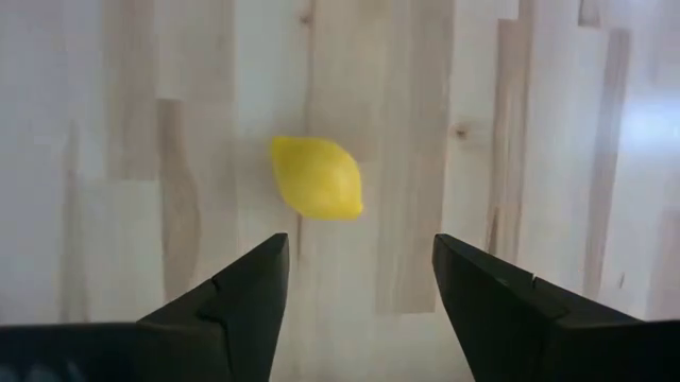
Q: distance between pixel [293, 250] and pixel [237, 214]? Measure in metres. 0.043 m
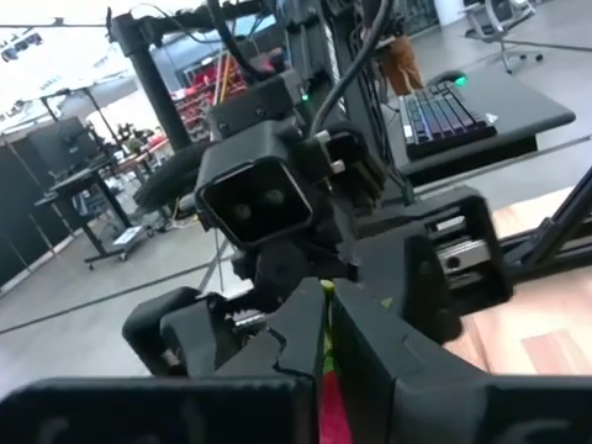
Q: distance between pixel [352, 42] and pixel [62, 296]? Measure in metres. 4.177 m
